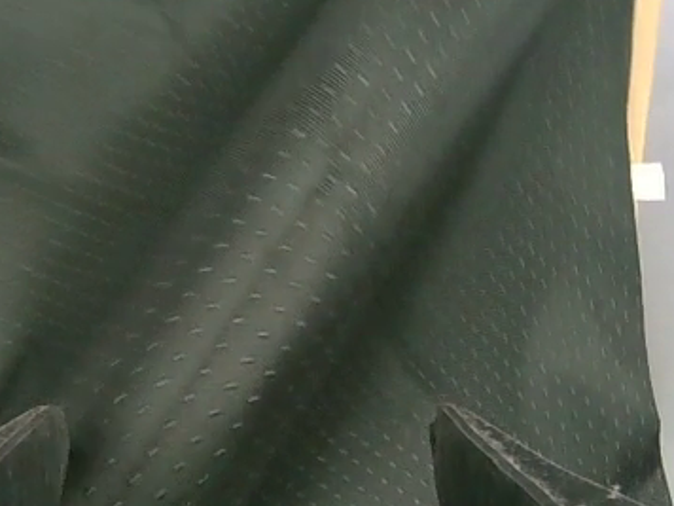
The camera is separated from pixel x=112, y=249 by 24.6 cm.
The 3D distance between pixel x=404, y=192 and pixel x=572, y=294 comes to 9.4 cm.
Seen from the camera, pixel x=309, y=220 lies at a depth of 23.9 cm.
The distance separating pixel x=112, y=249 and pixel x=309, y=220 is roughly 6.7 cm.
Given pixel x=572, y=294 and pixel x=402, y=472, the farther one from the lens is pixel x=572, y=294.
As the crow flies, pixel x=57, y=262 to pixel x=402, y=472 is 13.7 cm.
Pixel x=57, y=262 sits 24.1 cm from the camera.
